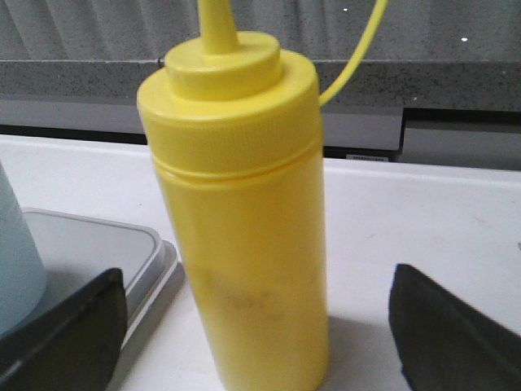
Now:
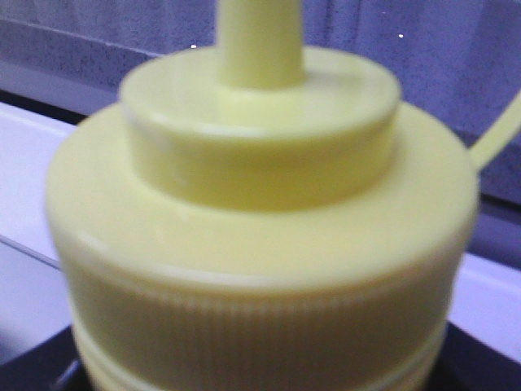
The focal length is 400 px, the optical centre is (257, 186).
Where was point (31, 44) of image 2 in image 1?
[46, 77]
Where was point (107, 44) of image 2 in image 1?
[107, 62]
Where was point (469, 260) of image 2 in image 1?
[426, 169]
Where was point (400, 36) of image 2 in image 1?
[345, 9]
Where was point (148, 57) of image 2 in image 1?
[140, 64]
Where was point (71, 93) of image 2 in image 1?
[84, 111]
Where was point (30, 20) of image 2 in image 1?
[42, 58]
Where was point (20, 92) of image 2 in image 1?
[43, 121]
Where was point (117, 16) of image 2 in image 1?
[110, 42]
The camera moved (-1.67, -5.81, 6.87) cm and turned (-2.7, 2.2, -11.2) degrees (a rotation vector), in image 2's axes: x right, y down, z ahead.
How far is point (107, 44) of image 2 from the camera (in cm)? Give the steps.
In image 1: (107, 62)
Lens distortion: small
Corrected for the turn = (107, 62) rotated by (2.7, -2.2, 11.2) degrees = (116, 10)
Shift in y = 10 - 44 = -34 px
Pixels from centre = 10 - 186 = -176 px
Depth = (focal length · move down - pixels from centre · move ahead) / shift = (400 · (-5.81) - (-176) · 6.87) / (-34) = (-2324 - (-1209.12)) / (-34) = -1114.88 / (-34) = 32.8 cm
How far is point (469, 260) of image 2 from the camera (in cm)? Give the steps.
In image 1: (426, 169)
Lens distortion: small
Corrected for the turn = (426, 169) rotated by (2.7, -2.2, 11.2) degrees = (410, 182)
Shift in y = 182 - 260 = -78 px
Pixels from centre = 182 - 186 = -4 px
Depth = (focal length · move down - pixels from centre · move ahead) / shift = (400 · (-5.81) - (-4) · 6.87) / (-78) = (-2324 - (-27.48)) / (-78) = -2296.52 / (-78) = 29.4 cm
